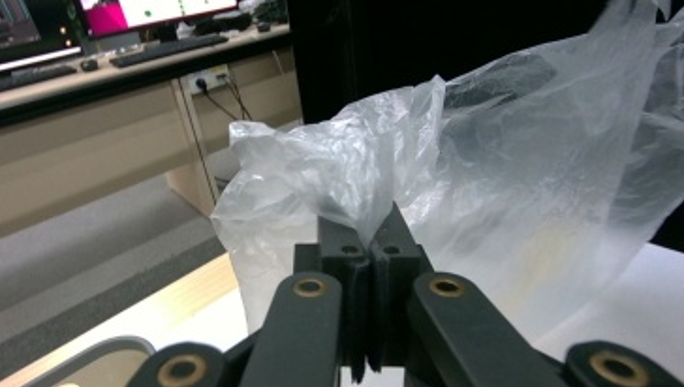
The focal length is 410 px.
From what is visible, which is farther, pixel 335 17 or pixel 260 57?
pixel 260 57

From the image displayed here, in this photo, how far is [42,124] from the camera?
4.239 ft

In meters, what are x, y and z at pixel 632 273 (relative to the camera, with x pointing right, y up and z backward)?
(0.293, -0.081, -0.427)

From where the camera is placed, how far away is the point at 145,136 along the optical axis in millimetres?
1543

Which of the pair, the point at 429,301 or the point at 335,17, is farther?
the point at 335,17

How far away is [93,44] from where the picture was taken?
5.261 ft

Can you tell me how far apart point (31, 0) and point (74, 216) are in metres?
1.12

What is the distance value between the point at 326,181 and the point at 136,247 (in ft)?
6.43

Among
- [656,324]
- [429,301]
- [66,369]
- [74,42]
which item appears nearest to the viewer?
[429,301]

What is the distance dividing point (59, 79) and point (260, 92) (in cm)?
74.7

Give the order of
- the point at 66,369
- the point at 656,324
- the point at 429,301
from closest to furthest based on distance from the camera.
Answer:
the point at 429,301 → the point at 66,369 → the point at 656,324

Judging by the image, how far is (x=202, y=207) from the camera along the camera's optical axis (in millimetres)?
1971

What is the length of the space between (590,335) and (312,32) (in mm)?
1235

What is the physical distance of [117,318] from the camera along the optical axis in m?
0.47

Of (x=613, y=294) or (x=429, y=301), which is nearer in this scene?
(x=429, y=301)

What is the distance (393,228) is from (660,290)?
1.417 feet

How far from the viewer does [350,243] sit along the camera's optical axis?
3.57 inches

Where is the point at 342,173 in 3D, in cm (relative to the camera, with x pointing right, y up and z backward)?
(0.0, 0.6, -11.6)

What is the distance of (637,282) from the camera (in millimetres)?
415

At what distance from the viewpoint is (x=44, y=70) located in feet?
4.87

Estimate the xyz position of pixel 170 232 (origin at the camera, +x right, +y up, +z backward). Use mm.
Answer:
(-823, -184, -1902)

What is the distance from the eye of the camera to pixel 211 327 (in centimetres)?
41.6

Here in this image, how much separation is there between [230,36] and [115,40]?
47.5 centimetres
